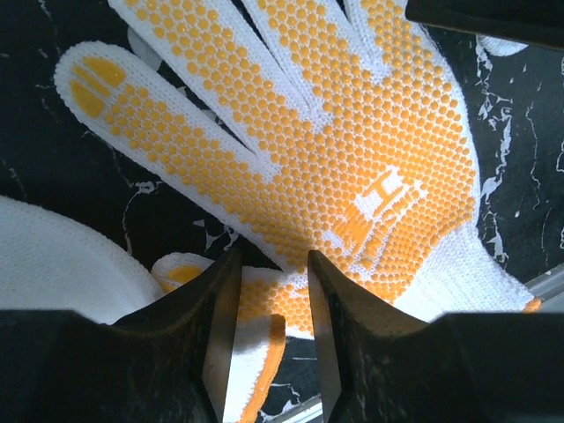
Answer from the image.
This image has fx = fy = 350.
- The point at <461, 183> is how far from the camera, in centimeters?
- It's 16.1 centimeters away.
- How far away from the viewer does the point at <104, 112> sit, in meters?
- Roughly 0.114 meters.
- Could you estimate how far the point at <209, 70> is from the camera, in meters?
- The point at <209, 70> sits about 0.120 meters away.
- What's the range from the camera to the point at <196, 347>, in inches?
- Around 2.9 inches.
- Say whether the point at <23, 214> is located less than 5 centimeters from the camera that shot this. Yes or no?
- no
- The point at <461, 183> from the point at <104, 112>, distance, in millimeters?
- The distance is about 153 millimeters.
